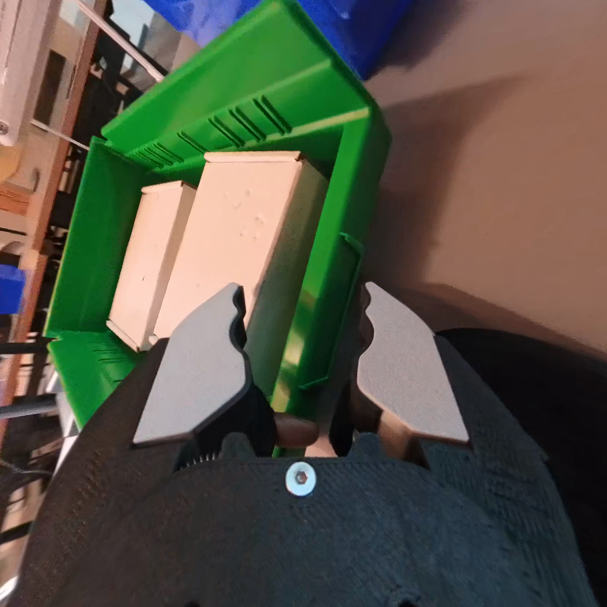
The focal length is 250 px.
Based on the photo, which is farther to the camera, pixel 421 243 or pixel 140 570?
pixel 421 243

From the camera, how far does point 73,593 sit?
0.037m

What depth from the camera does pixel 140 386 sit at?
0.238 ft

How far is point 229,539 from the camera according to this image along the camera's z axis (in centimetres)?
4.2

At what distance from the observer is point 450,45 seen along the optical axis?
6.06 inches

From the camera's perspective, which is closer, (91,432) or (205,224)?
(91,432)

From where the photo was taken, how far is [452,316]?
132 millimetres

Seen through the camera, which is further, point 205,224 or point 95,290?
point 95,290

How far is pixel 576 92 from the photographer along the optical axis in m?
0.116

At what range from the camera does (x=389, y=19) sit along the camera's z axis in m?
0.161

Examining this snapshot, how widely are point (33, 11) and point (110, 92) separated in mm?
1347

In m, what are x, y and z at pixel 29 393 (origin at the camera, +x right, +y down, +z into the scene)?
(-1.607, 0.529, 1.493)

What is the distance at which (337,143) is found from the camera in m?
0.144

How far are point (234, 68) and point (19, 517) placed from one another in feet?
13.866

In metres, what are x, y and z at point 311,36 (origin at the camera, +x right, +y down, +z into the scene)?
(0.003, -0.102, 0.098)

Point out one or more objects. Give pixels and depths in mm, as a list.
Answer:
- green bin (358, 203): 129 mm

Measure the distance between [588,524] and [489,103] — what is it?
0.614ft

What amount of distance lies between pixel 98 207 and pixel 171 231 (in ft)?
0.387
